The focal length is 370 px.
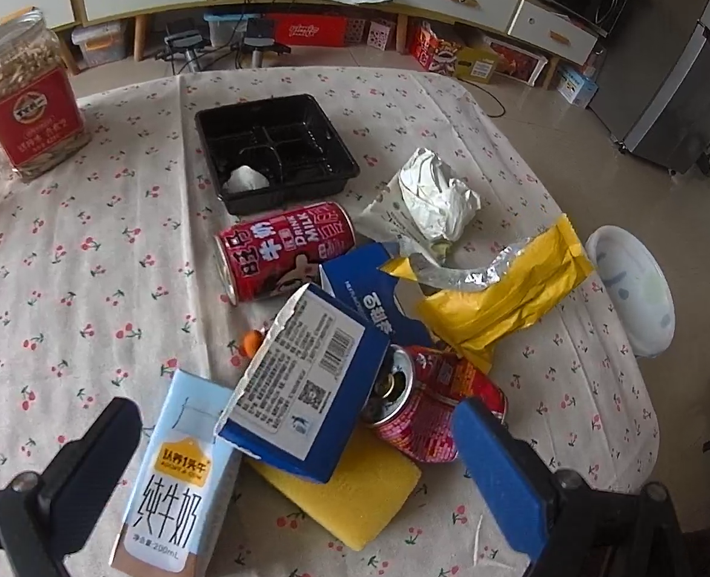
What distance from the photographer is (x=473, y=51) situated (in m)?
1.059

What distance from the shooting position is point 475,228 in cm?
33.3

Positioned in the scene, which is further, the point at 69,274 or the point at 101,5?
the point at 101,5

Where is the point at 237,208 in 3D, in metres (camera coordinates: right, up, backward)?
(-0.088, 0.061, -0.268)

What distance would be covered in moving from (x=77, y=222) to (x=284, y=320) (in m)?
0.210

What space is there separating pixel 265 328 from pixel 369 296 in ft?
0.237

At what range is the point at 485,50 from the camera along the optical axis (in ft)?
3.669

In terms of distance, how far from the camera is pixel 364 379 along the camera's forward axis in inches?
7.36

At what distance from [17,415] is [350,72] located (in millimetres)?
493

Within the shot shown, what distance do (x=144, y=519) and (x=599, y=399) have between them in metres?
0.359

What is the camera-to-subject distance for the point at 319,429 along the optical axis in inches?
6.44

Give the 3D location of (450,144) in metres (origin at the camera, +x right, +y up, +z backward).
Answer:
(0.111, 0.158, -0.386)

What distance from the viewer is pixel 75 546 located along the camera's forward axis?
5.0cm

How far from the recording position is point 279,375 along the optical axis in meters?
0.166

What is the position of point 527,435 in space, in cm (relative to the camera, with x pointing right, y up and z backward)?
(13.7, -10.9, -24.9)

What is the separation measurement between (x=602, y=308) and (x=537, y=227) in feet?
0.376

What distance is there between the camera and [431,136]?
1.257 feet

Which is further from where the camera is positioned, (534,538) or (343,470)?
(343,470)

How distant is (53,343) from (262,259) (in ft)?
0.531

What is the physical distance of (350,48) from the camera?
1090 mm

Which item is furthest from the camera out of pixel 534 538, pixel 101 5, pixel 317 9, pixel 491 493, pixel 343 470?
pixel 317 9

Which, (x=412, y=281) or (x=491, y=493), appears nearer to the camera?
(x=491, y=493)

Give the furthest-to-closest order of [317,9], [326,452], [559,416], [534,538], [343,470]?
1. [317,9]
2. [559,416]
3. [343,470]
4. [326,452]
5. [534,538]
